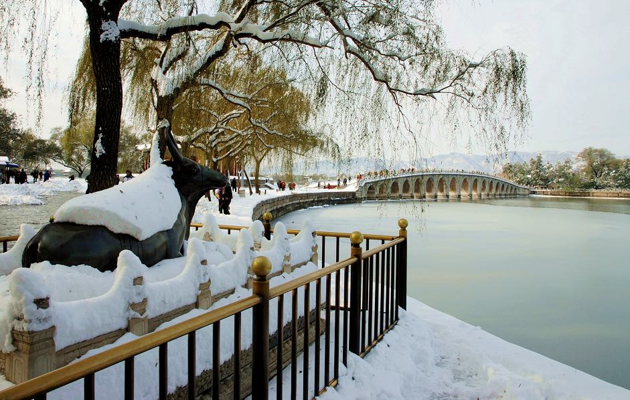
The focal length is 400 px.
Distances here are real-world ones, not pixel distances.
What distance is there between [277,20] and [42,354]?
180 inches

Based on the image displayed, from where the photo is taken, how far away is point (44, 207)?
52.7 feet

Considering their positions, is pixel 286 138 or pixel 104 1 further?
pixel 286 138

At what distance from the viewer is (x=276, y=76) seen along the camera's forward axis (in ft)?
29.7

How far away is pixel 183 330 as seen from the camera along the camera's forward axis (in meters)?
1.47

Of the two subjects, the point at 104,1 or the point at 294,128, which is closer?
the point at 104,1

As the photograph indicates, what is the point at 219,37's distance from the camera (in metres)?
5.98

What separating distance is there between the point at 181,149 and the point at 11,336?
11667mm

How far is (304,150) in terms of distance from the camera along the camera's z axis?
58.5 feet

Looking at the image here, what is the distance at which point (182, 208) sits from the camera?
3.98 meters

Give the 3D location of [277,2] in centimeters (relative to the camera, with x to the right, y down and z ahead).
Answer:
(-52, -275, 556)

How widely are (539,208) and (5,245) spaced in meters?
42.4

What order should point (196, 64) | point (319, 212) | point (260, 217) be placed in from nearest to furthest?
point (196, 64)
point (260, 217)
point (319, 212)

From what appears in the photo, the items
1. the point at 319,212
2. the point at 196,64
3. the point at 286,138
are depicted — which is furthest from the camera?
the point at 319,212

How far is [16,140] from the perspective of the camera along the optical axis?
31.4m

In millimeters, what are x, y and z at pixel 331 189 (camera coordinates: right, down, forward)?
(1940, -1203, 46375)

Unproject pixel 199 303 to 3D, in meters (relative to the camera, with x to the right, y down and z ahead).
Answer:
(-0.85, 0.76, 2.96)

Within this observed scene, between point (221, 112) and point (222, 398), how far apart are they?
1439 centimetres

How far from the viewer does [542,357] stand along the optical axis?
15.7ft

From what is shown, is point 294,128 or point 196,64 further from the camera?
point 294,128

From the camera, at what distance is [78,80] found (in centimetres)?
654

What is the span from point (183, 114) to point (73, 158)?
4237cm

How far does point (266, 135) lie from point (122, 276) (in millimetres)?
17764
